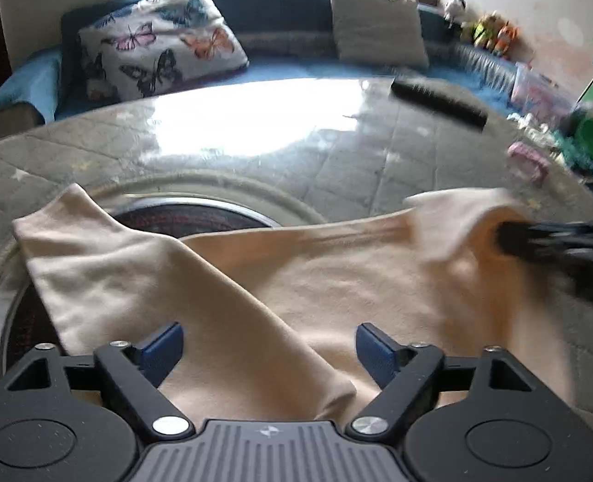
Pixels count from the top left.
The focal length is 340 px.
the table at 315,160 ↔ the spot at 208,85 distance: 1076 mm
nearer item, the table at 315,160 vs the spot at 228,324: The spot at 228,324
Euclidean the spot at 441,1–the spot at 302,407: 2784 mm
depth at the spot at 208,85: 1194 mm
